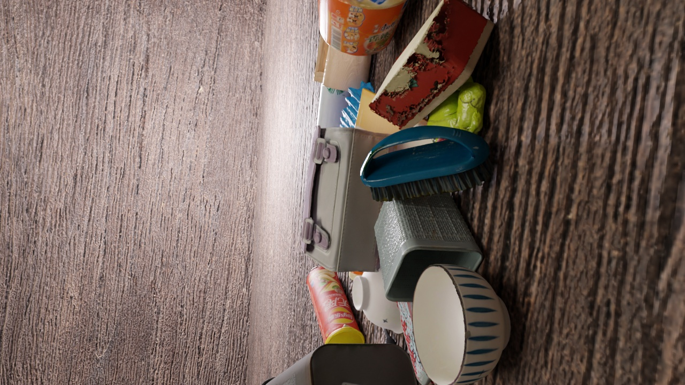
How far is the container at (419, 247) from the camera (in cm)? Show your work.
Edges: (380, 267), (482, 252)
Real size parallel to the image plane ≈ 11.9 cm
Size in the image = √((482 − 380)² + (267 − 252)²) = 103 px
Focal length ≈ 490 px
Depth = focal length × real size ÷ size in the image = 490 × 11.9 ÷ 103 = 56.6 cm
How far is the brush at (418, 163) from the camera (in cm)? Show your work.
Edges: (360, 170), (489, 151)
Real size parallel to the image plane ≈ 13.8 cm
Size in the image = √((489 − 360)² + (170 − 151)²) = 130 px
Depth = focal length × real size ÷ size in the image = 490 × 13.8 ÷ 130 = 52.0 cm
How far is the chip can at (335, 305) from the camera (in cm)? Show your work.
Edges: (313, 268), (345, 343)
Real size parallel to the image plane ≈ 15.9 cm
Size in the image = √((345 − 313)² + (343 − 268)²) = 82 px
Depth = focal length × real size ÷ size in the image = 490 × 15.9 ÷ 82 = 95.0 cm
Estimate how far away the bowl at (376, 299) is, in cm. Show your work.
Edges: (364, 271), (396, 333)
Real size parallel to the image plane ≈ 10.2 cm
Size in the image = √((396 − 364)² + (333 − 271)²) = 70 px
Depth = focal length × real size ÷ size in the image = 490 × 10.2 ÷ 70 = 71.4 cm
